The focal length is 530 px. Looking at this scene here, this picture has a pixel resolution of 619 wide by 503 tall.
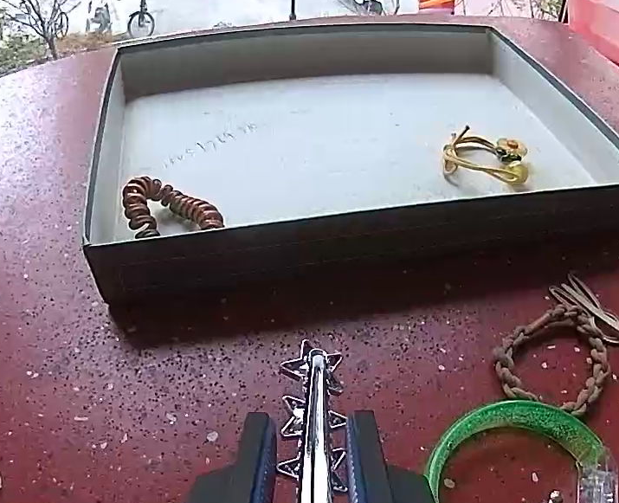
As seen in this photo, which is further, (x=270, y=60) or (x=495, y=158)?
(x=270, y=60)

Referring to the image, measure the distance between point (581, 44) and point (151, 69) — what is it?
1.455ft

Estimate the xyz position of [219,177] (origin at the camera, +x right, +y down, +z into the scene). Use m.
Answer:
(-0.049, -0.041, 0.285)

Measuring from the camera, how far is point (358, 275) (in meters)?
0.240

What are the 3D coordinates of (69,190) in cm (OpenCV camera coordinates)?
(-13.7, -3.7, 28.4)

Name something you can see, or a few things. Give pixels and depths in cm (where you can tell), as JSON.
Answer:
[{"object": "grey tray", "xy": [365, 254], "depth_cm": 23.4}, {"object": "yellow flower hair tie", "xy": [489, 156]}, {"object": "brown coil band", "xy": [175, 201]}, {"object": "green bangle", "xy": [524, 435]}, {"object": "gold clip", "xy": [601, 311], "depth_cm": 22.9}, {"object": "braided brown bracelet", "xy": [554, 362]}]

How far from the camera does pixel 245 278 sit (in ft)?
0.743

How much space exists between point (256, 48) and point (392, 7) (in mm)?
953

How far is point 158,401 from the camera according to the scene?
0.629 ft

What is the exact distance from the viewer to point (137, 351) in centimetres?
20.8

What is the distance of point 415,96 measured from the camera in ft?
1.184

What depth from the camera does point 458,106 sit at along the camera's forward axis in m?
0.357

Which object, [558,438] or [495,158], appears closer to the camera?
[558,438]

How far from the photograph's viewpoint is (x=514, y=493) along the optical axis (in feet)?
0.548

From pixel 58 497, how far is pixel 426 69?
1.221ft

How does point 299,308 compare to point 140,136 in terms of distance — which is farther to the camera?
point 140,136

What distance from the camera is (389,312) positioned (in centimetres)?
22.6

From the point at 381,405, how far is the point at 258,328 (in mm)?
60
